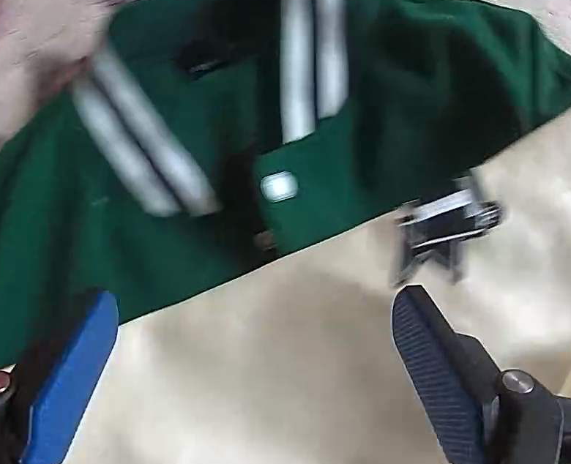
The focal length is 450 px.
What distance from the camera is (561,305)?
0.191 meters

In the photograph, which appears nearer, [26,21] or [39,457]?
[39,457]

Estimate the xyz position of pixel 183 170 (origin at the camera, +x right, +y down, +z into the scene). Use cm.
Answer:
(-5.6, -3.3, 23.8)

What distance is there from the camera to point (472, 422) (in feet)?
0.235

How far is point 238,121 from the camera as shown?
9.58 inches

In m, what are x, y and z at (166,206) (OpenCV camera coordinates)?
(-0.065, -0.013, 0.237)

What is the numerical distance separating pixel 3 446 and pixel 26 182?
0.222m

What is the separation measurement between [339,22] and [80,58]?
18.0 cm

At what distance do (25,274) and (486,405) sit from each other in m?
0.245

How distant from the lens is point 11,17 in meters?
0.285

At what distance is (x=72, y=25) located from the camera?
0.907 ft

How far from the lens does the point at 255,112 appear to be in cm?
24.2

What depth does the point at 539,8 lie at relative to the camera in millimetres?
267

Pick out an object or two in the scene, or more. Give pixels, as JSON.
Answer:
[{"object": "green varsity jacket", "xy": [433, 68]}]

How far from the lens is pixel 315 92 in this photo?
0.239 m

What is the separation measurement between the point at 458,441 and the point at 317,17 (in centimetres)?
23.4

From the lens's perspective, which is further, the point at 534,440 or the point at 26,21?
the point at 26,21
